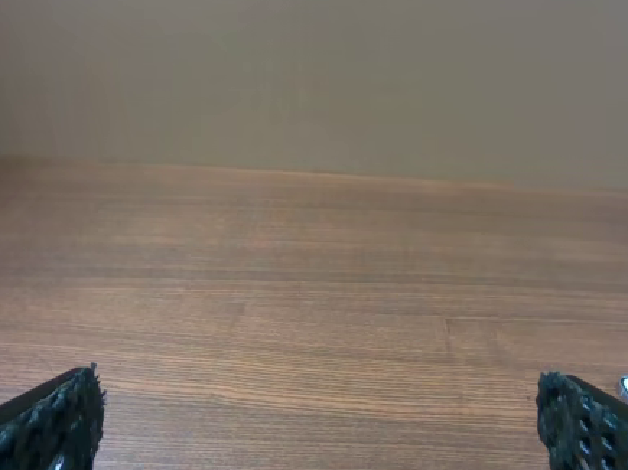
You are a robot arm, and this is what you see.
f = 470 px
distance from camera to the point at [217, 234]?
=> 487 millimetres
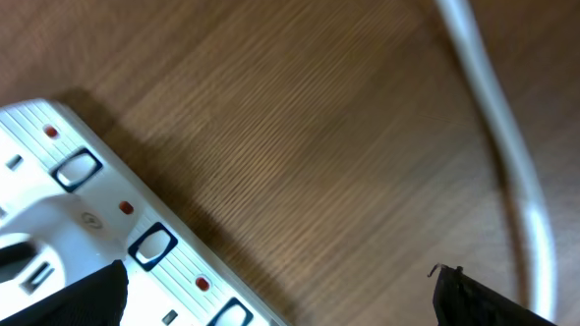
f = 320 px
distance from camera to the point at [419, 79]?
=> 179 millimetres
